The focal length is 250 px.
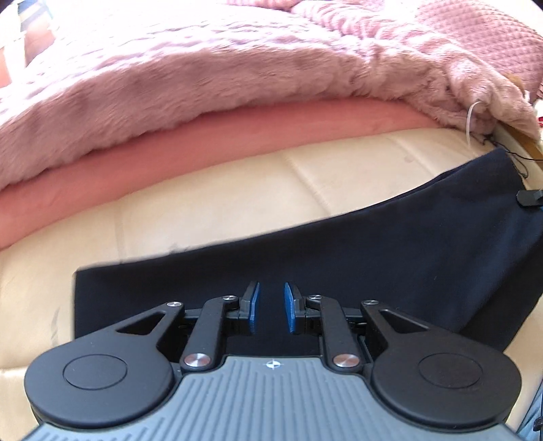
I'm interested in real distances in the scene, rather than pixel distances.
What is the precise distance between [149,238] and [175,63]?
0.225m

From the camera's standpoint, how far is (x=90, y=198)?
10.09 inches

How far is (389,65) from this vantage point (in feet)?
1.222

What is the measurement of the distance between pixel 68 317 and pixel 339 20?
1041 mm

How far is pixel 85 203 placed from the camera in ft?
0.829

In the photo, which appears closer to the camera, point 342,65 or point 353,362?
point 353,362

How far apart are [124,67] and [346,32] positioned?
29.19 inches

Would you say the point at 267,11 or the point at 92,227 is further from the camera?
the point at 267,11

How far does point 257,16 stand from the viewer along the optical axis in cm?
76.7

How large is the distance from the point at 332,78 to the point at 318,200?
0.781 ft

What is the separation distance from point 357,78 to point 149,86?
13.42 inches

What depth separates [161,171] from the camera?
0.283m

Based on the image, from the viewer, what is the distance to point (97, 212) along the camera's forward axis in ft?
0.807

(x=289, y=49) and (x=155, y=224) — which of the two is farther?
(x=289, y=49)

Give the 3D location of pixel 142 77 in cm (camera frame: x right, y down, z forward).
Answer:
(-16.1, -18.8, 25.0)

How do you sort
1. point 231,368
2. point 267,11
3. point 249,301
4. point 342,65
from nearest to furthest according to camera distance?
1. point 231,368
2. point 249,301
3. point 342,65
4. point 267,11

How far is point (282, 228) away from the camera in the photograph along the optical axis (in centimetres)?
22.8

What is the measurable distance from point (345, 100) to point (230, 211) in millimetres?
306

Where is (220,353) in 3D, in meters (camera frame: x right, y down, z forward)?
(-0.014, 0.037, 0.065)

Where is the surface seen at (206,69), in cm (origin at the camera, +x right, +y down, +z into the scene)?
(-8.4, -20.7, 28.0)

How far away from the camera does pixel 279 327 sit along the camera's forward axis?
0.172 metres

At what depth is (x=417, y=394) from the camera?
0.141 ft

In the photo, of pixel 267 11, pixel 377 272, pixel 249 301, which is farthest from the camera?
pixel 267 11
